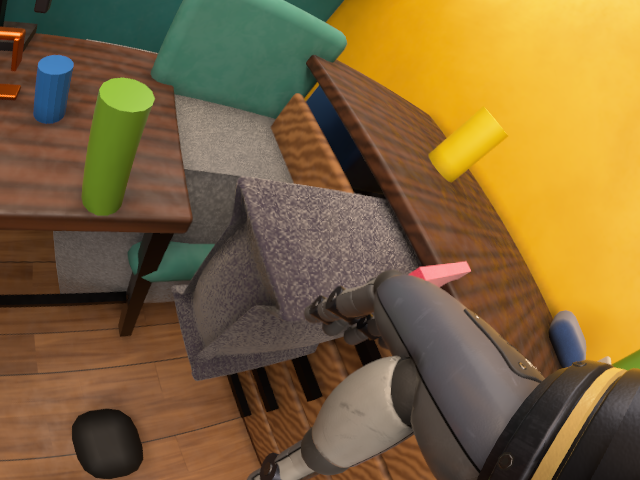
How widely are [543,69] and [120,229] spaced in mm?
1448

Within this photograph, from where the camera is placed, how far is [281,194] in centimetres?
45.9

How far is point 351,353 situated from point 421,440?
651 millimetres

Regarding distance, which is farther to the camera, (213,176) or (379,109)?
(379,109)

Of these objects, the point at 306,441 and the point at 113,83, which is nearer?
the point at 306,441

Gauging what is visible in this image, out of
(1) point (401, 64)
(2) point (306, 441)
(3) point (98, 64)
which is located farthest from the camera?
(1) point (401, 64)

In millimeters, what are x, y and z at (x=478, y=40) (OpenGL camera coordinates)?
(697, 877, -1122)

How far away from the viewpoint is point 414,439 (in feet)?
1.831

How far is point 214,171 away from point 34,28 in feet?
2.168

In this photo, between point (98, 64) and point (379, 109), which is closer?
point (98, 64)

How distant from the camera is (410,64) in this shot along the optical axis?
4.559ft

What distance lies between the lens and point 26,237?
0.900 meters

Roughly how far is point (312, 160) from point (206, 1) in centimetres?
47.0

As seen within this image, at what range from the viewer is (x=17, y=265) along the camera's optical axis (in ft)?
2.726

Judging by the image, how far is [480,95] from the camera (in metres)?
1.148

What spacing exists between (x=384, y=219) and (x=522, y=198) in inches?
30.78

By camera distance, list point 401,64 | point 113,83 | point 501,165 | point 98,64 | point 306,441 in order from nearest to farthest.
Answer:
point 306,441
point 113,83
point 98,64
point 501,165
point 401,64

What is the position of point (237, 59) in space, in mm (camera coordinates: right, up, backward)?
(-213, 466, -730)

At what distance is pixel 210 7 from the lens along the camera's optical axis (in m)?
0.572

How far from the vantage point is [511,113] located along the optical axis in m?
1.057

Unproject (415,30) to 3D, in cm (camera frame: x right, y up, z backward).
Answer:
(48.1, 105.6, -135.3)

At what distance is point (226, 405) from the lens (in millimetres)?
1100

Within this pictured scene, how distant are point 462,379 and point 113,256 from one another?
832mm
